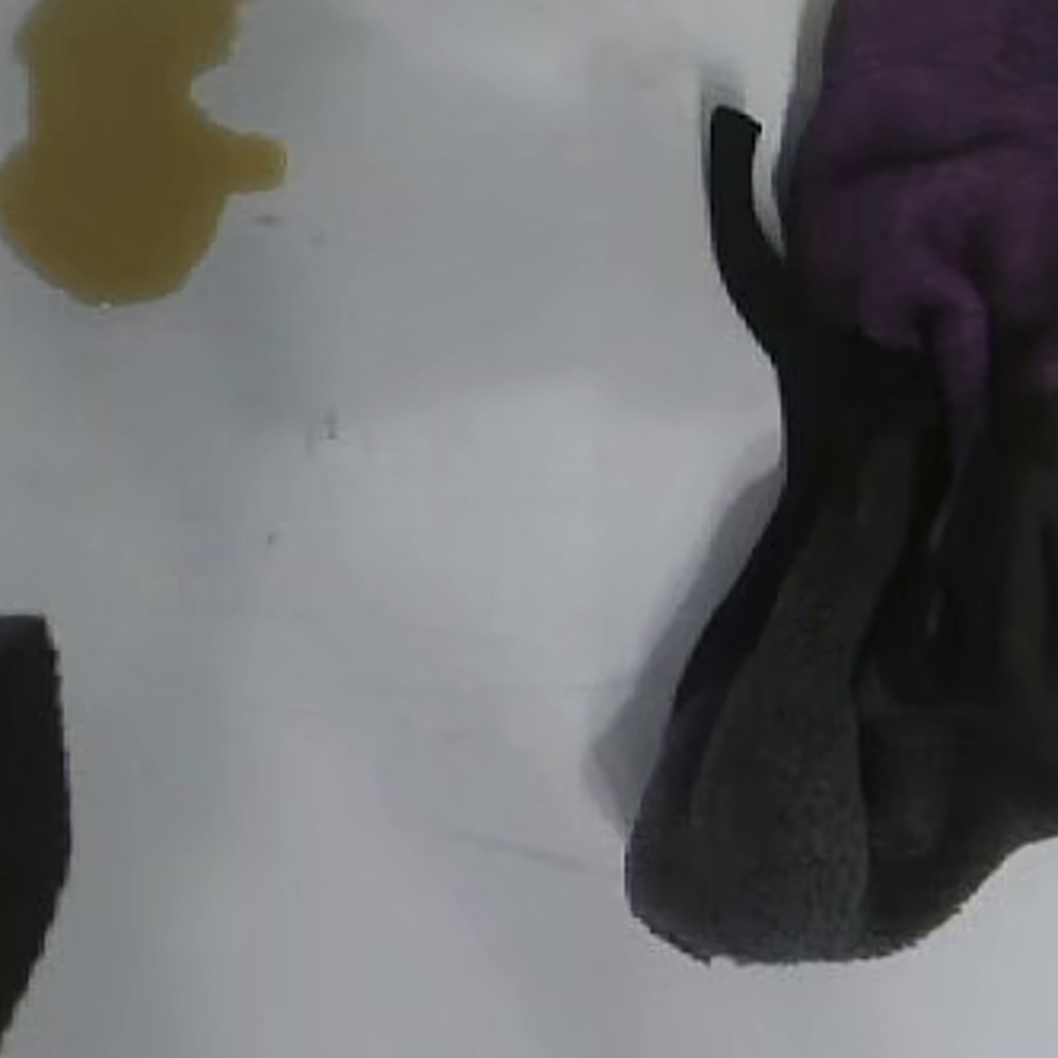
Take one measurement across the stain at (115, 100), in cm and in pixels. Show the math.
Actual span ≈ 4.8 cm
Endpoints: (28, 80), (273, 138)
Span in pixels = √((273 - 28)² + (138 - 80)²) = 252 px
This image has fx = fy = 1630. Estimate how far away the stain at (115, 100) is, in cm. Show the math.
Depth = focal length × actual span / span in pixels = 1630 × 4.8 / 252 = 31.0 cm
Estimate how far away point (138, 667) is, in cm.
29.7
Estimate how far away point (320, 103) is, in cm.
28.5
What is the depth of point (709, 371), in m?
0.271
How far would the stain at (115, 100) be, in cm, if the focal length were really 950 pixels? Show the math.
Depth = focal length × actual span / span in pixels = 950 × 4.8 / 252 = 18.1 cm
